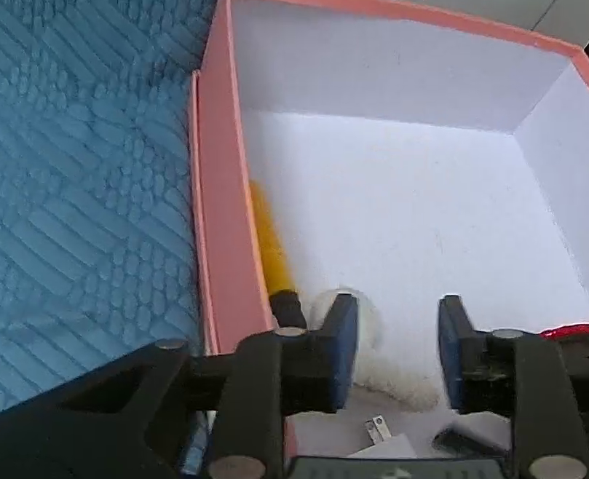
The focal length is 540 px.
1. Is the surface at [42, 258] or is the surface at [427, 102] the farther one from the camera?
surface at [427, 102]
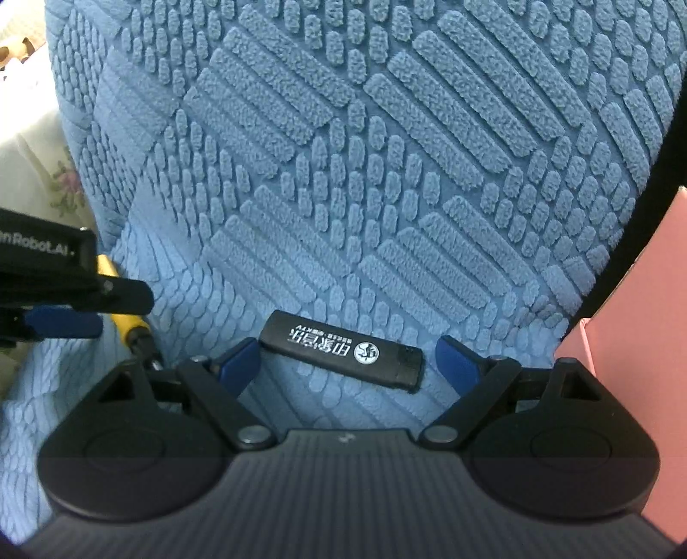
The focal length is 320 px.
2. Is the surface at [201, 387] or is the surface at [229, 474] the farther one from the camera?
surface at [201, 387]
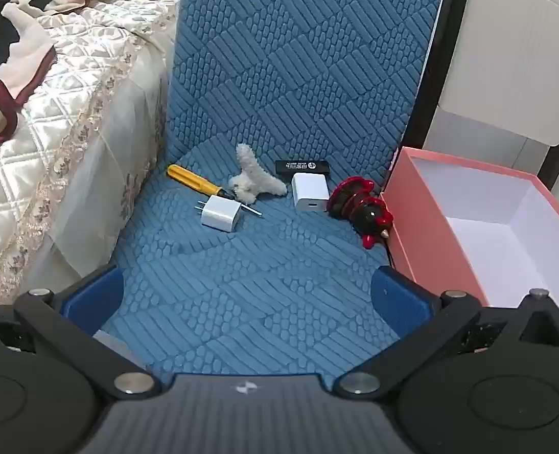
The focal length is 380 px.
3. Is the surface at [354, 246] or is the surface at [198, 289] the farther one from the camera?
surface at [354, 246]
